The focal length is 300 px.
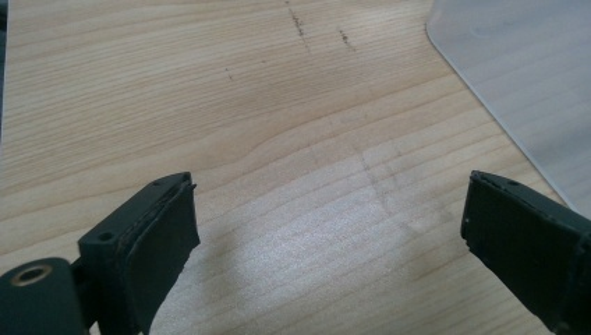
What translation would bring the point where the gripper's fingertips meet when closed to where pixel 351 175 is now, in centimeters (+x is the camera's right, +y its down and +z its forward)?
(1.4, -0.4, 1.3)

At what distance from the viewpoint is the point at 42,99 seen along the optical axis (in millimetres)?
144

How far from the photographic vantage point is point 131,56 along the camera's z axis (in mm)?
155

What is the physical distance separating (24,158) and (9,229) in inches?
1.25

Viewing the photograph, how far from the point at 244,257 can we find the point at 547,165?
13.1 cm

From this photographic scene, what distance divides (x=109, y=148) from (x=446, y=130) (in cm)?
15.0

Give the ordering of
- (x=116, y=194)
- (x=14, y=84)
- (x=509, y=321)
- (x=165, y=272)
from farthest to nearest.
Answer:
(x=14, y=84) > (x=116, y=194) > (x=509, y=321) > (x=165, y=272)

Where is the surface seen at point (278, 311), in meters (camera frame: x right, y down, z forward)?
(-0.006, 0.050, 0.105)

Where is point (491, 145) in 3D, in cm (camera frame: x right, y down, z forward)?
(8.5, -1.0, 13.1)

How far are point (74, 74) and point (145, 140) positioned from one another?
0.058 m

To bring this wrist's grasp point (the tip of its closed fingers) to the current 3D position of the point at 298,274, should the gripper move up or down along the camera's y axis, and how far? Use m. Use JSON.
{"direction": "down", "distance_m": 0.031}

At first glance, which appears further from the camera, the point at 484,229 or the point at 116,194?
the point at 116,194

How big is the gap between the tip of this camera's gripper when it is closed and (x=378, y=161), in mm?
32

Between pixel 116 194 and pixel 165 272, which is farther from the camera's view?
pixel 116 194

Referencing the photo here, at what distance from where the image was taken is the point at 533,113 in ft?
0.454

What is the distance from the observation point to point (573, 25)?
16.2cm

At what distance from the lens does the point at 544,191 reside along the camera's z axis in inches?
4.81

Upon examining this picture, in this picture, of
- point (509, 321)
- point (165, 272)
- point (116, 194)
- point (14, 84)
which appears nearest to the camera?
point (165, 272)

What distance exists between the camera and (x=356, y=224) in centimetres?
11.8

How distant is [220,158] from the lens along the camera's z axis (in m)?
0.130

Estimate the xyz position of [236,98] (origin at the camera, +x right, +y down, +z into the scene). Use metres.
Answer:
(-0.028, -0.033, 0.144)

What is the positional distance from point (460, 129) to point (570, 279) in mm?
85

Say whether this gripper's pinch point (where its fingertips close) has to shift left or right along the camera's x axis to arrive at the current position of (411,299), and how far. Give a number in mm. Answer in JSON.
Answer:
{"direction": "right", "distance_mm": 31}

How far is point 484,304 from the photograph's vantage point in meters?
0.105

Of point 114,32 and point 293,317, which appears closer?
point 293,317

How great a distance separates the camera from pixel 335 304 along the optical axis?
106 mm

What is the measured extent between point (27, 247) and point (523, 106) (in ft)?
0.717
